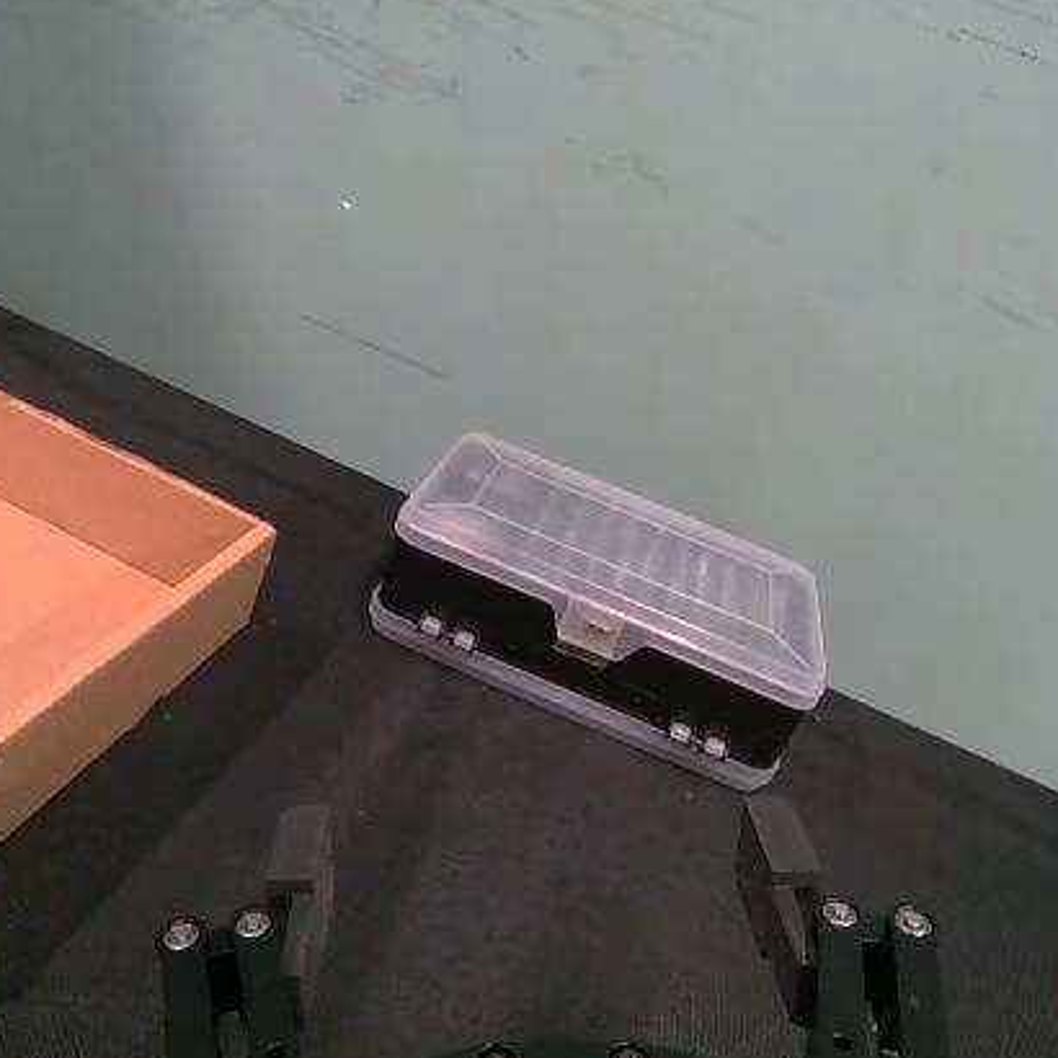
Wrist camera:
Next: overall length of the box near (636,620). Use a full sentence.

The span of the box near (636,620) along its longest direction is 15.2 cm.

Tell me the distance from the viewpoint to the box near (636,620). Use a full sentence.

From where the picture was taken, the box near (636,620) is about 34.2 cm away.

